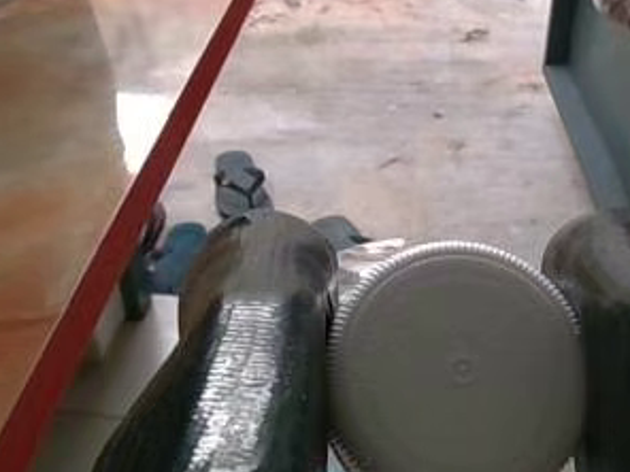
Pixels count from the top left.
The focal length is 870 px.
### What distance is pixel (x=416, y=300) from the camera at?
87 mm.

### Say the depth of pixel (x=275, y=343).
75 mm.

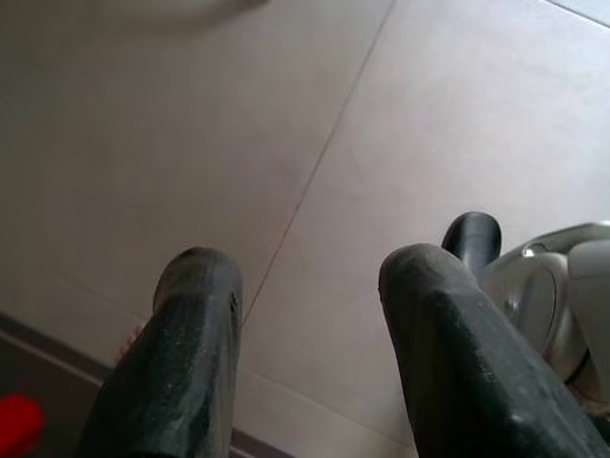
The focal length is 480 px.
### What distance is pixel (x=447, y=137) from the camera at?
626 mm.

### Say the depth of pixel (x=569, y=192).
622 mm.

